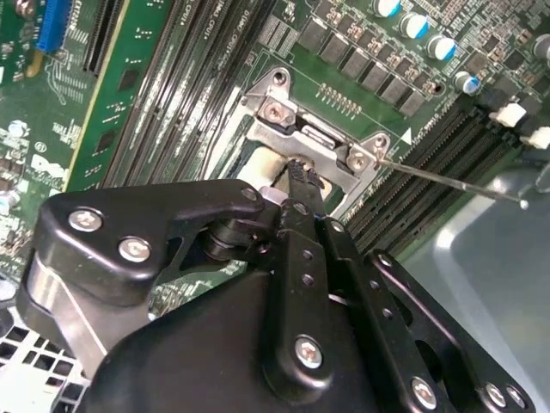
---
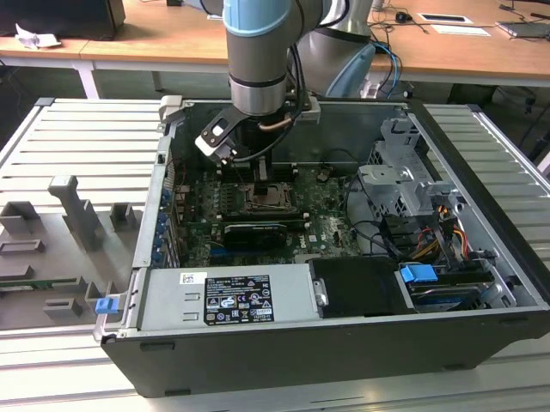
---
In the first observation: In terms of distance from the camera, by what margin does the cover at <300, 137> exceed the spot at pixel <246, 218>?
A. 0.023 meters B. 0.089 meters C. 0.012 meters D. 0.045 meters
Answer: D
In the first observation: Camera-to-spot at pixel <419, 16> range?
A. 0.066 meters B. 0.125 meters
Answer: B
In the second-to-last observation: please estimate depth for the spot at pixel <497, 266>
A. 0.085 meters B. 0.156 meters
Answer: B
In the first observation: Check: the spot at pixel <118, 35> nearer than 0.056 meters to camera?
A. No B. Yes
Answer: A
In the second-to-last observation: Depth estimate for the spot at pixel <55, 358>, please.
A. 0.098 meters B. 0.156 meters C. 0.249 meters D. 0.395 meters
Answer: C
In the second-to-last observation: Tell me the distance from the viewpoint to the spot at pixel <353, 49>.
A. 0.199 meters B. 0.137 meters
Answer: B
